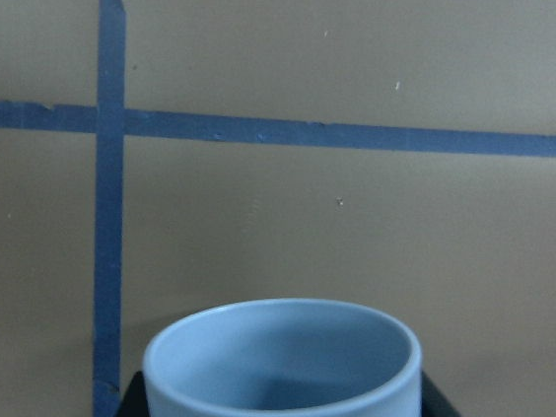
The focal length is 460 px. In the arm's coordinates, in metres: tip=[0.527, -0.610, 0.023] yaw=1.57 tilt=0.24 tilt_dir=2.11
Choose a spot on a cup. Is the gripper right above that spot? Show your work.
Cup: at (270, 377)
Where the gripper would land: (276, 384)
Error right in the image: about 0.000 m
Error up in the image: about 0.000 m
Image right, in the arm's axes = (cos(yaw), sin(yaw)) = (cos(1.57), sin(1.57)) = (0.001, 1.000)
Image up, in the arm's axes = (-sin(yaw), cos(yaw)) = (-1.000, 0.001)
Move = error right * image right + error up * image up = 0.000 * (0.001, 1.000) + 0.000 * (-1.000, 0.001) = (0.000, 0.000) m
New position = tip + move = (0.527, -0.610) + (0.000, 0.000) = (0.527, -0.610) m
Length of the move = sqrt(0.000^2 + 0.000^2) = 0.000 m
Lined up (within 0.02 m)? 0.000 < 0.02, so yes
